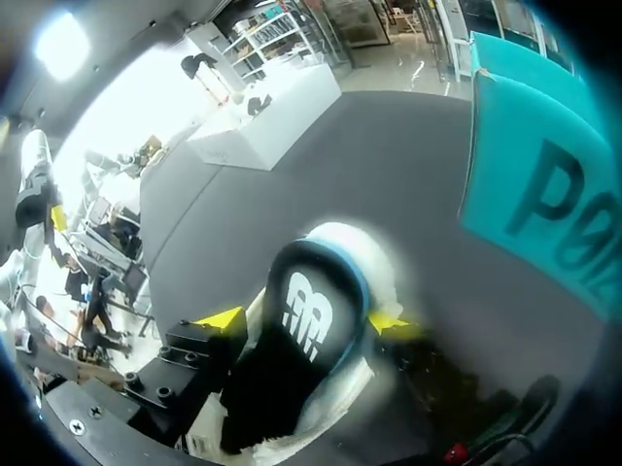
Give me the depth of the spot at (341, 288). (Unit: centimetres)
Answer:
The depth is 9.6 cm.
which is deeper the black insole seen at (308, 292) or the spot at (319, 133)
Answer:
It would be the spot at (319, 133).
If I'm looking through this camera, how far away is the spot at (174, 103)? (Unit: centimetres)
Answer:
Estimated at 297.4 cm.
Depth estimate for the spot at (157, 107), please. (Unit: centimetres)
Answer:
I'd estimate 275.3 cm.
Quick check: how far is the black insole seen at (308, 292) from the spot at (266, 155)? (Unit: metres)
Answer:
Close to 0.306 m.
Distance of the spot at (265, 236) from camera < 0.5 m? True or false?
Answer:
True
